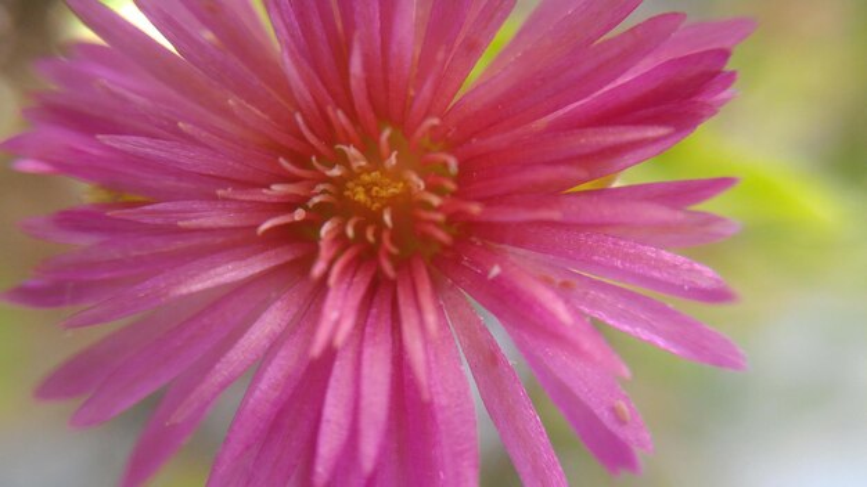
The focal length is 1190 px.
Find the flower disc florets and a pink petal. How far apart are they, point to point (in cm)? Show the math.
Flower disc florets: pixel (376, 199), depth ≈ 4.8 cm
Pink petal: pixel (615, 258), depth ≈ 4.5 cm
Gap in the image plane ≈ 1.0 cm
Depth gap = 4.8 - 4.5 = 0.3 cm
Distance = √(gap in the image plane² + depth gap²) = √(1.0² + 0.3²) = 1.0 cm
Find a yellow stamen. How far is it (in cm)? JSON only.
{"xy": [373, 190], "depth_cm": 4.8}
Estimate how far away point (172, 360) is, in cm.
4.6
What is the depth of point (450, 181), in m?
0.047
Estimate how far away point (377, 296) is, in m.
0.047
